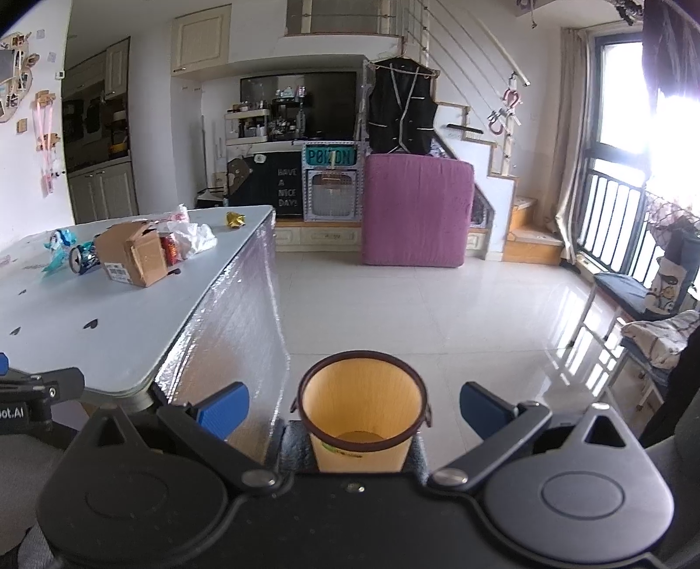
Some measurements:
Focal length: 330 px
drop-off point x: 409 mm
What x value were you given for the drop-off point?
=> The drop-off point's x value is 409 mm.
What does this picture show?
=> It shows a bright living space seen from between two gripper jaws, with a cluttered table on the left and a staircase at the back.
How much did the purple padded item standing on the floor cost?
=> I can't tell its price from a photo.
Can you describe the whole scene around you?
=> I'm in a home with a shiny pale tiled floor, a table holding a cardboard box and crumpled packaging on the left, and a yellow bin with a dark rim just in front of me. At the back there is a dark screen, a black vest hanging up, a large purple padded item and a staircase with a metal railing. On the right, daylight comes through a tall window beside some chairs.
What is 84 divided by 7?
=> It's 12.
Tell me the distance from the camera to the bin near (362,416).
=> 2.5ft
